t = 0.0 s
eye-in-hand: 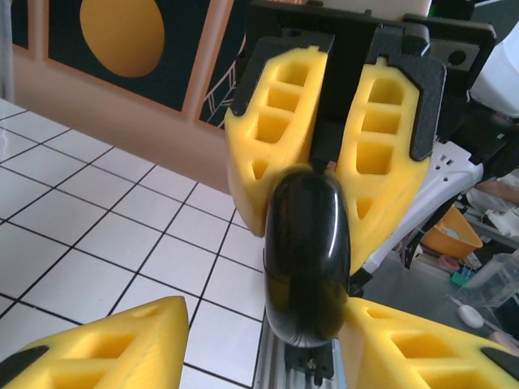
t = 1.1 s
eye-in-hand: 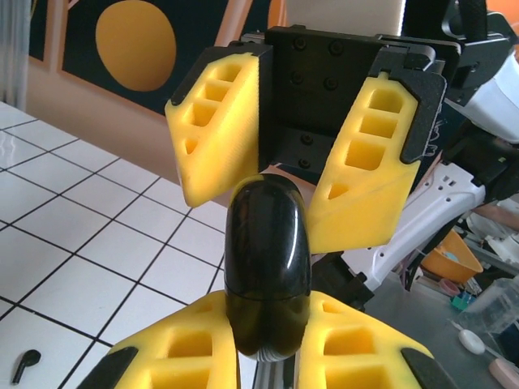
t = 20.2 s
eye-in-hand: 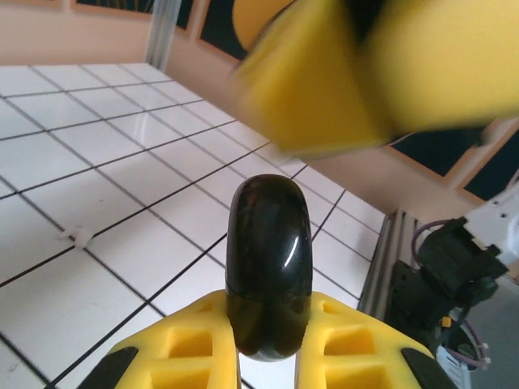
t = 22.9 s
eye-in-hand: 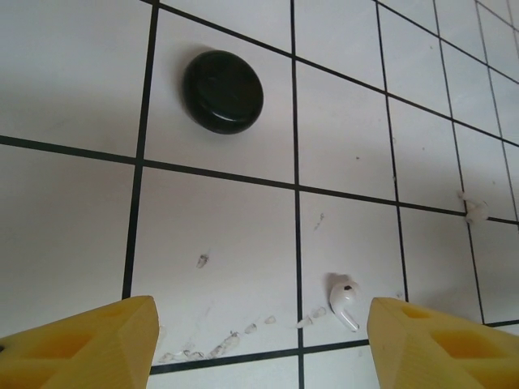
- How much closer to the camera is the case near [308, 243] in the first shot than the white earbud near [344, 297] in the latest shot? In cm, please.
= 13.2
